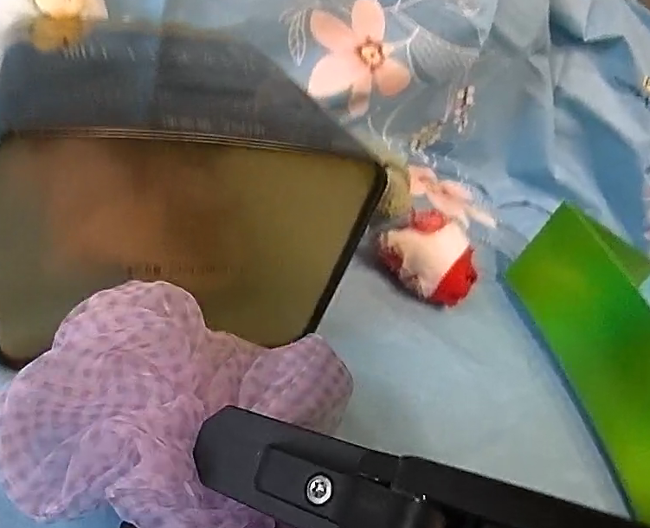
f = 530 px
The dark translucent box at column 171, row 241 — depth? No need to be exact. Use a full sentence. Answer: Along the camera's viewing axis, the dark translucent box at column 171, row 241 is 16 cm out.
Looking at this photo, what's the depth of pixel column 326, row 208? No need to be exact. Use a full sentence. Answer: Pixel column 326, row 208 is at a depth of 18 cm.
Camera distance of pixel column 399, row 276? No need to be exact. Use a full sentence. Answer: In this image, the depth of pixel column 399, row 276 is roughly 29 cm.
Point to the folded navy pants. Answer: The camera can't see the folded navy pants from here.
